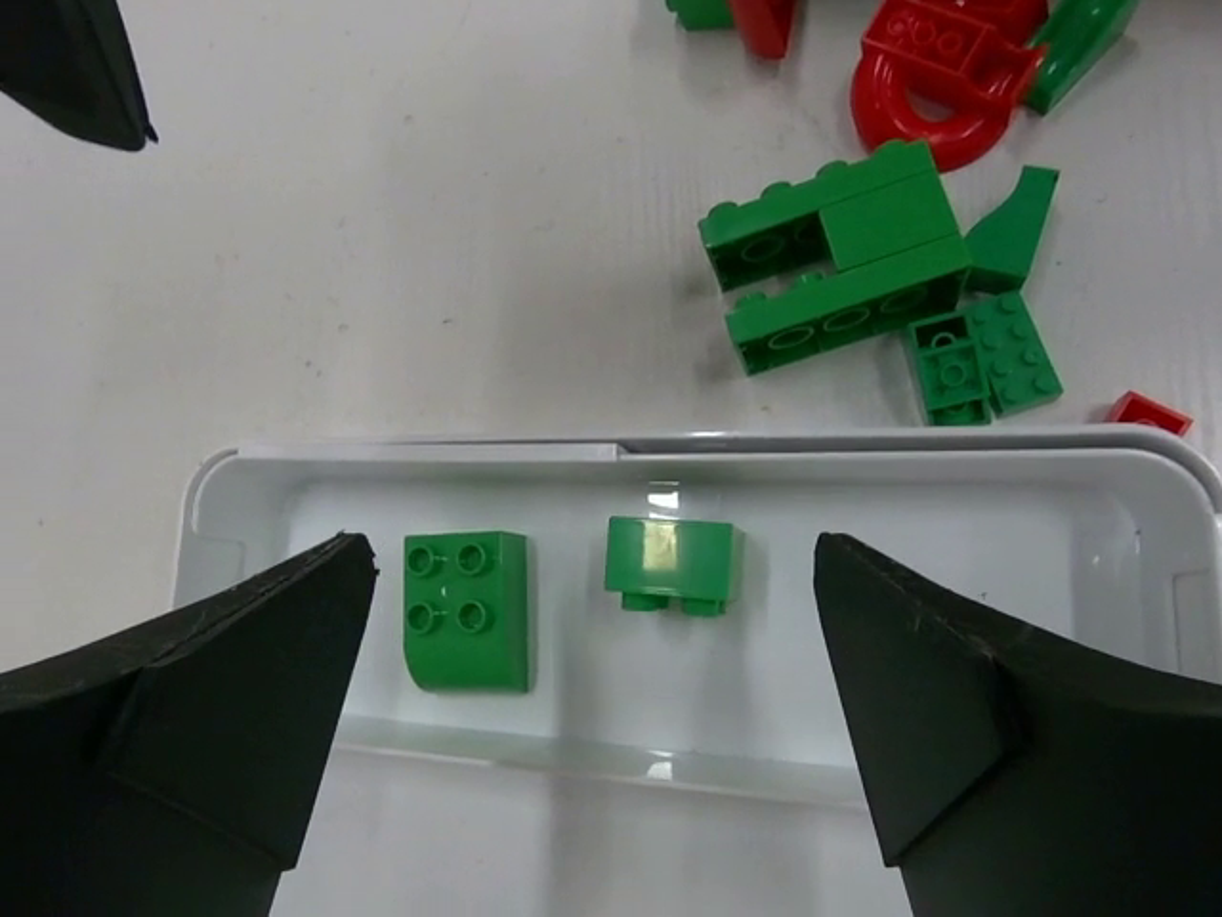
To centre the small green brick at pixel (x=1020, y=371) in the photo, should the small green brick at pixel (x=1020, y=371) be slid right or left, as seen from the camera?
Answer:
left
Scanning this image left to right, as in English, would you reach the small green brick at pixel (x=1020, y=371) after or before the centre?
Answer:
after
